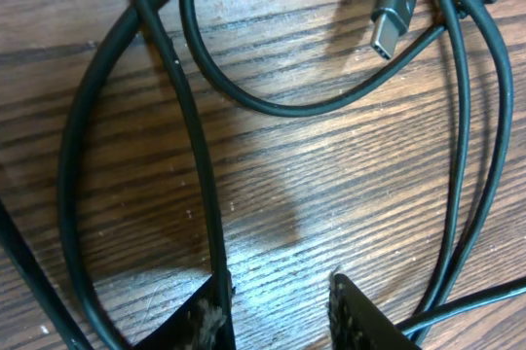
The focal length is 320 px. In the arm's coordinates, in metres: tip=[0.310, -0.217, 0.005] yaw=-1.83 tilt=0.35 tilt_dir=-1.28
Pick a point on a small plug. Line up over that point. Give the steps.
Small plug: at (392, 14)
Spot straight below the gripper: (270, 262)
Offset right in the image: about 0.023 m
Offset up in the image: about 0.076 m
Image right, in the arm's axes = (cos(yaw), sin(yaw)) = (cos(-1.83), sin(-1.83)) = (-0.256, -0.967)
Image up, in the arm's axes = (-sin(yaw), cos(yaw)) = (0.967, -0.256)
Move = offset right * image right + offset up * image up = 0.023 * (-0.256, -0.967) + 0.076 * (0.967, -0.256) = (0.068, -0.042) m
New position = tip + move = (0.310, -0.217) + (0.068, -0.042) = (0.378, -0.259) m
Distance to move = sqrt(0.068^2 + (-0.042)^2) = 0.080 m
Lined up before the move (within 0.02 m)? 0.080 >= 0.02, so no
